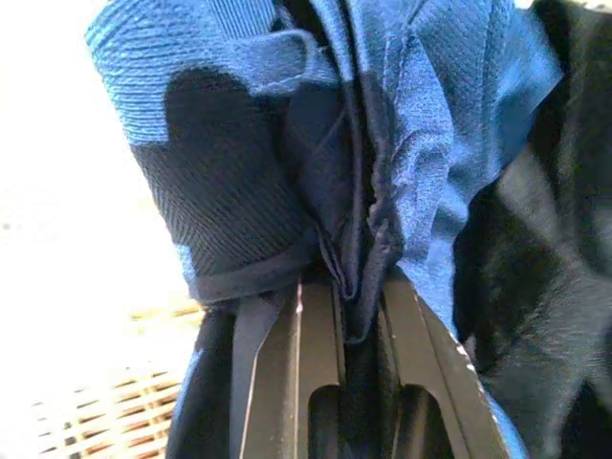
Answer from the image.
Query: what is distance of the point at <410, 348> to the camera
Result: approximately 69 millimeters
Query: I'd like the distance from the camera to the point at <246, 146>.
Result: approximately 80 millimeters
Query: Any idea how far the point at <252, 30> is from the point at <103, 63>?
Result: approximately 29 millimeters
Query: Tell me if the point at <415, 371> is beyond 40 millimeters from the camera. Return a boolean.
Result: true
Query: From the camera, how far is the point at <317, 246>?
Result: approximately 90 millimeters
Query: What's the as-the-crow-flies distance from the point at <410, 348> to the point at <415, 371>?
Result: approximately 5 millimeters
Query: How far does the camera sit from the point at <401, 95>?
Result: approximately 84 millimeters
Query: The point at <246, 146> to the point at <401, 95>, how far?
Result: approximately 37 millimeters
